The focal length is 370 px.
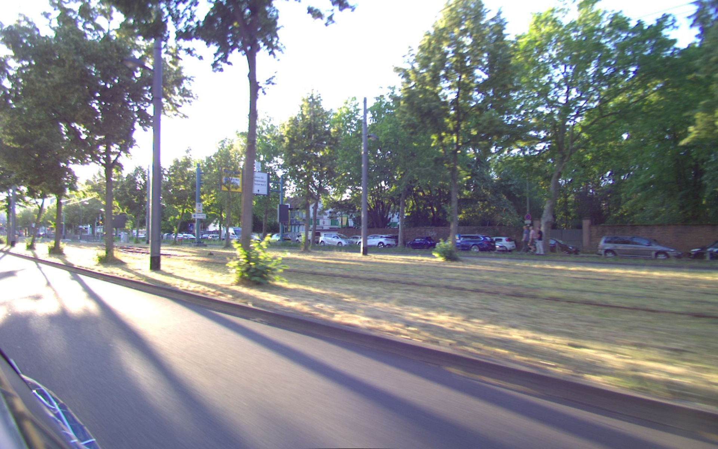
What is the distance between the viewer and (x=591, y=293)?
8.10 metres

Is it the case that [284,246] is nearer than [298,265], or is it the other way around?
[298,265]

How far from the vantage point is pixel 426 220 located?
48.3 metres

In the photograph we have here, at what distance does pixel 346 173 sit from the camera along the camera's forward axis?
36.0m

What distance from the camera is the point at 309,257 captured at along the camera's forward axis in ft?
65.1

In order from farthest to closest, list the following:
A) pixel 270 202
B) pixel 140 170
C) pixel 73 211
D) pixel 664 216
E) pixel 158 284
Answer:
pixel 73 211 > pixel 270 202 > pixel 140 170 > pixel 664 216 > pixel 158 284

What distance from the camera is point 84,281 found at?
11129 mm

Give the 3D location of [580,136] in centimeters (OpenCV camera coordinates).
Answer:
(1671, -624, 2752)

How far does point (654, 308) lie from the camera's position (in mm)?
6742

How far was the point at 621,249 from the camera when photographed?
24.0m

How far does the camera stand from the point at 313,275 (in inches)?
473

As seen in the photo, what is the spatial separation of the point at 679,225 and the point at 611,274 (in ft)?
78.3

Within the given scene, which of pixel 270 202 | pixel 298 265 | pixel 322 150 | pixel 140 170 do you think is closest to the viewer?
pixel 298 265

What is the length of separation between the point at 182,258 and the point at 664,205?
43297 millimetres

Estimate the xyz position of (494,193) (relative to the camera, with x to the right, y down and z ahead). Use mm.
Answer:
(17465, -3571, 46036)

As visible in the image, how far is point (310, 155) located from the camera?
20.9m

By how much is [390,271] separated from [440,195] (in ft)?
118

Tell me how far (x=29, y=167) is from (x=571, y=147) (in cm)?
3426

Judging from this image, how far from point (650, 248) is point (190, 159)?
38417mm

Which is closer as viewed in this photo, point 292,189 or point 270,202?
point 292,189

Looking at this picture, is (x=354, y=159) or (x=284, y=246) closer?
(x=354, y=159)

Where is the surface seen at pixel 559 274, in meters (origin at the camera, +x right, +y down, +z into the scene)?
(7.04, 1.69, 12.75)

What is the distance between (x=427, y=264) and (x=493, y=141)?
5.70 metres
